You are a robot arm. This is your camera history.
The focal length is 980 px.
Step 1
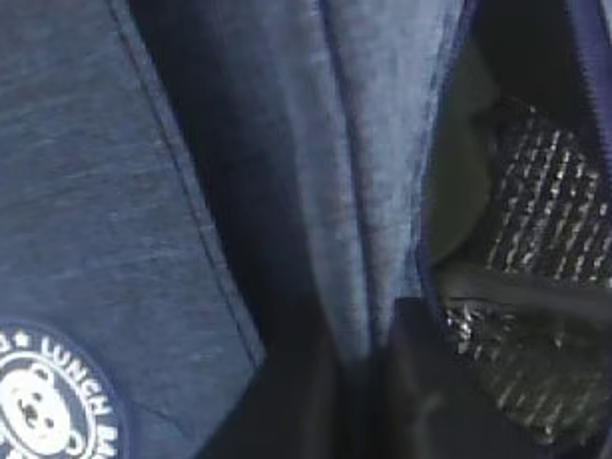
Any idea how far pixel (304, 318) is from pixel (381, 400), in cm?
1.7 cm
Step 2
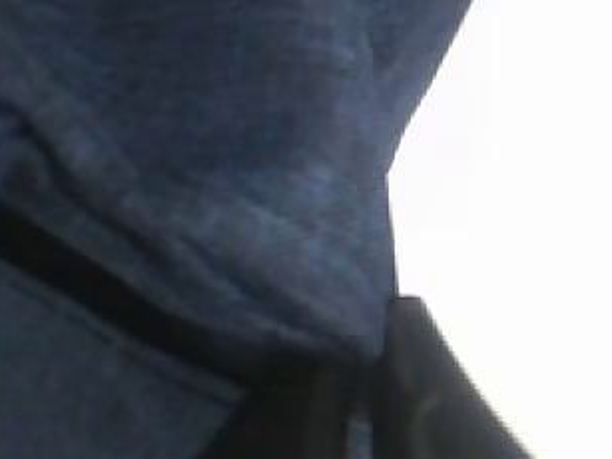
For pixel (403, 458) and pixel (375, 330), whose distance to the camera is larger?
Pixel (375, 330).
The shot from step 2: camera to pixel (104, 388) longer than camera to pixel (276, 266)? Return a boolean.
True
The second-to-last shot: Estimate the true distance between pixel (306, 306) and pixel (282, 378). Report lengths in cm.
That's roughly 1.9 cm.
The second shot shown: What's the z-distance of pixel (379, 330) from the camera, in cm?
Approximately 10.7 cm.
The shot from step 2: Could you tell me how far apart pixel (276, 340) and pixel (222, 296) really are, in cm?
Best guess: 0.8 cm.
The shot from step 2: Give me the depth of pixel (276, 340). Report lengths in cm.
I'd estimate 10.8 cm.
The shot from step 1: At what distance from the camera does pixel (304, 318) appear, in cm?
Roughly 11.2 cm from the viewpoint.
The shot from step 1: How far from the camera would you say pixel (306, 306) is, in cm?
Maybe 11.6 cm.
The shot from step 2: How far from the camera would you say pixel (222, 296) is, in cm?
10.6 cm from the camera.
